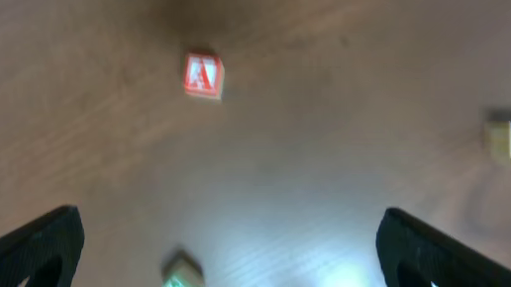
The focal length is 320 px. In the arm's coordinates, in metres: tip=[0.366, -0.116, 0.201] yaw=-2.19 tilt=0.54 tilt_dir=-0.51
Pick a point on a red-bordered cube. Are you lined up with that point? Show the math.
Red-bordered cube: at (203, 65)
Spot straight below the gripper: (240, 162)
Offset right in the image: about -0.032 m
Offset up in the image: about 0.086 m
Image right, in the arm's axes = (cos(yaw), sin(yaw)) = (cos(-2.19), sin(-2.19)) = (-0.580, -0.814)
Image up, in the arm's axes = (-sin(yaw), cos(yaw)) = (0.814, -0.580)
Move = offset right * image right + offset up * image up = -0.032 * (-0.580, -0.814) + 0.086 * (0.814, -0.580) = (0.089, -0.024) m
Goal = tip + move = (0.366, -0.116) + (0.089, -0.024) = (0.455, -0.140) m
Distance to move = sqrt(0.089^2 + (-0.024)^2) = 0.092 m
Lined up (within 0.02 m)? 0.092 >= 0.02, so no
